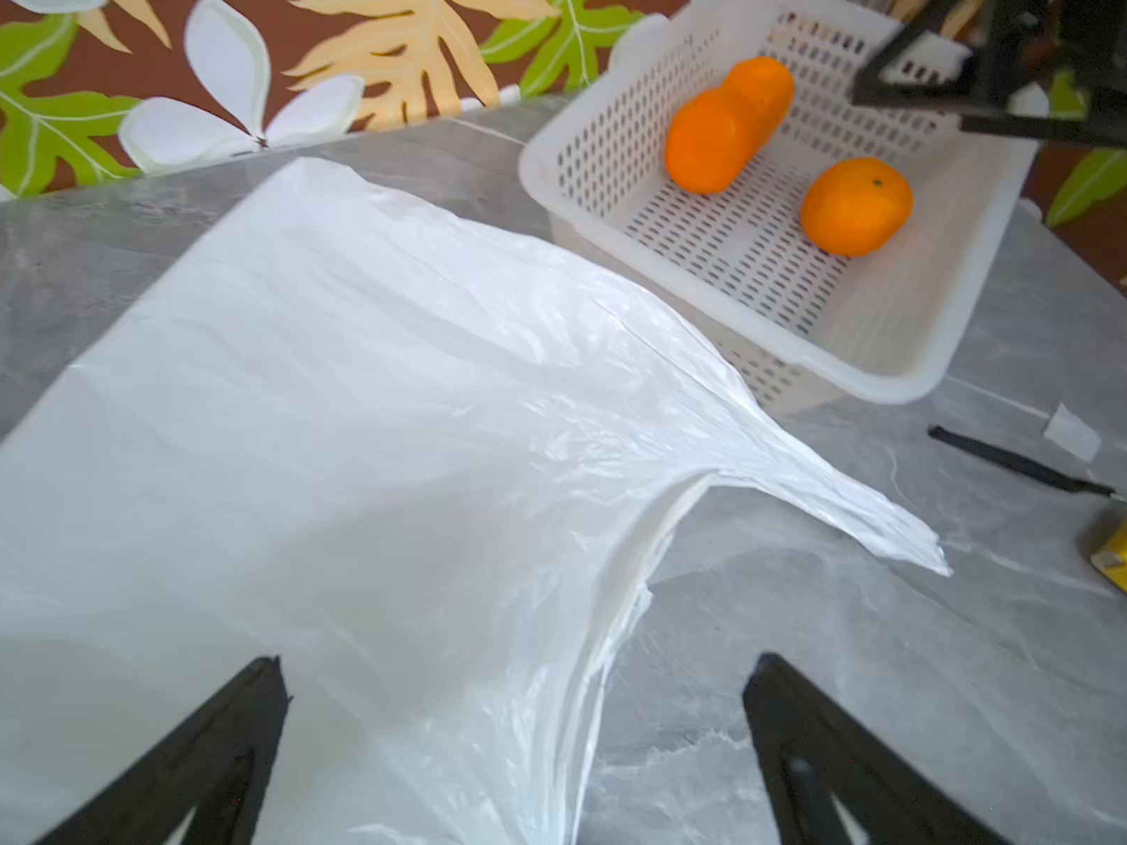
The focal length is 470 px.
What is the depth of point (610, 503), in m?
0.264
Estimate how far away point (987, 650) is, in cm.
28.1
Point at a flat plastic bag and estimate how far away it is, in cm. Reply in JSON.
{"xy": [316, 438], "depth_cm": 25.2}
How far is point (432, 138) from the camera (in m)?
0.473
